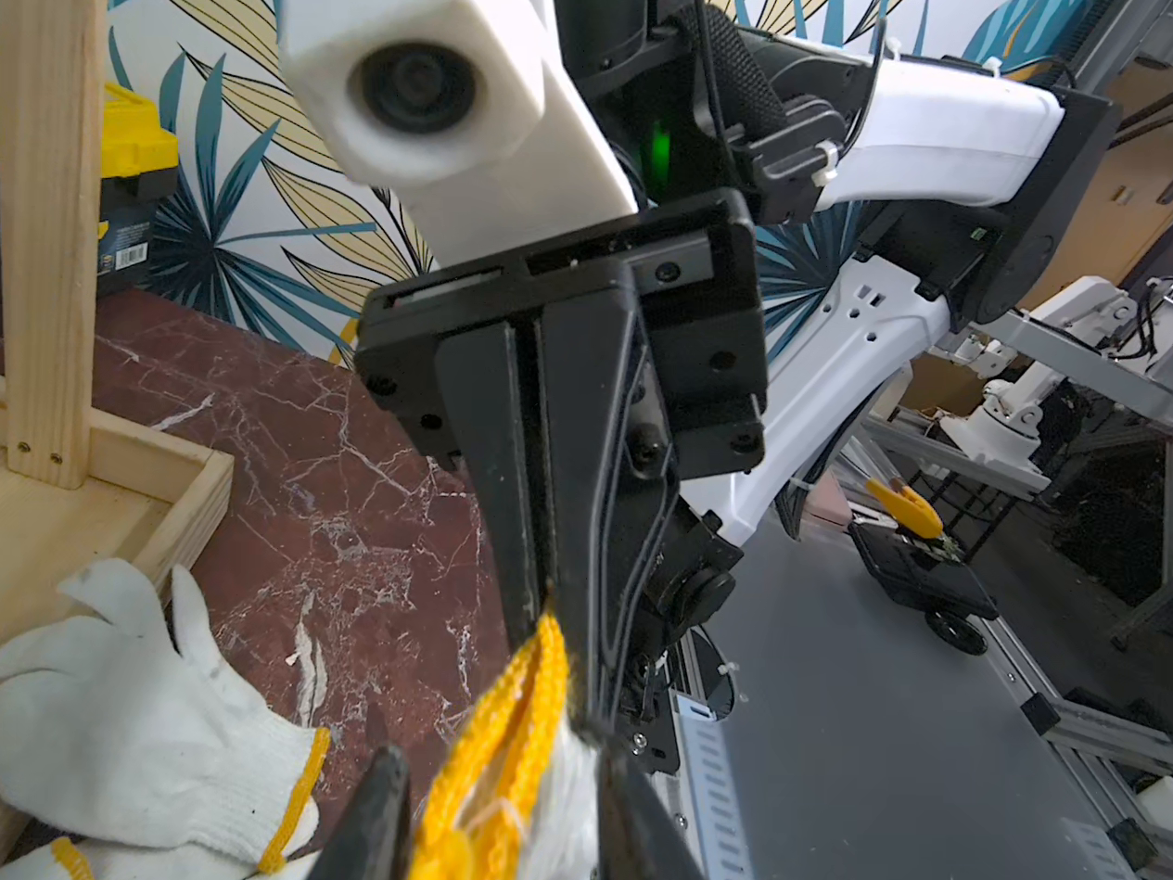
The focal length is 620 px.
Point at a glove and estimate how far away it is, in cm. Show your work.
Pixel: (139, 749)
Edges: (14, 639), (303, 810)
Span in the image = √((303 - 14)² + (810 - 639)²) = 336 px
Physical span ≈ 17.3 cm
Depth = focal length × physical span / span in the image = 620 × 17.3 / 336 = 31.9 cm
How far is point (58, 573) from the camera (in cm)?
39.4
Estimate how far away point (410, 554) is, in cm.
52.3
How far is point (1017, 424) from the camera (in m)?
1.166
